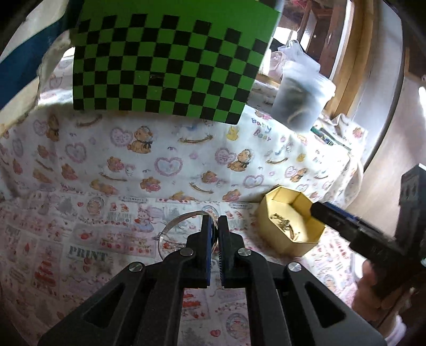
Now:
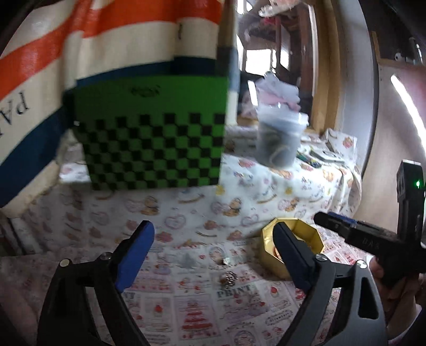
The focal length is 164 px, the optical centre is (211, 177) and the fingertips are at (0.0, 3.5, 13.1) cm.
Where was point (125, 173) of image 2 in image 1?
[121, 86]
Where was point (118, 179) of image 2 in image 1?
[110, 94]
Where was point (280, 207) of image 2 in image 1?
[286, 175]
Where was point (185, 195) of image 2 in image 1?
[190, 133]
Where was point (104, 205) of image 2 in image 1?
[84, 135]
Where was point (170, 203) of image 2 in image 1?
[169, 140]
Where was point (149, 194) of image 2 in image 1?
[145, 123]
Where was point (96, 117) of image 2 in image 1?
[107, 13]
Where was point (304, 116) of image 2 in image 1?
[331, 85]
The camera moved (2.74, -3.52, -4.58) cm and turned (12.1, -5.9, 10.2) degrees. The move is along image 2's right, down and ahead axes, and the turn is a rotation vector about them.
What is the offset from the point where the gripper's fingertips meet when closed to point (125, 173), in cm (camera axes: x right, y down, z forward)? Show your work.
In image 1: (121, 86)
Lens distortion: too large to triangulate
Depth ≈ 17.9 cm
Right of the camera ≈ -10.5 cm
Down from the camera ≈ -0.5 cm
From the fingertips = (right, down, depth) - fingertips = (-10.5, -0.5, 17.9) - (0.0, 3.5, 13.1) = (-10.5, -4.0, 4.8) cm
Is that point where the fingertips would close? no
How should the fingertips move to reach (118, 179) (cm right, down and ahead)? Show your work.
In image 1: (110, 94)
Lens distortion: too large to triangulate
Depth ≈ 18.0 cm
Right of the camera ≈ -11.6 cm
Down from the camera ≈ 0.2 cm
From the fingertips = (right, down, depth) - fingertips = (-11.6, 0.2, 18.0) - (0.0, 3.5, 13.1) = (-11.6, -3.3, 4.9) cm
Is that point where the fingertips would close? no
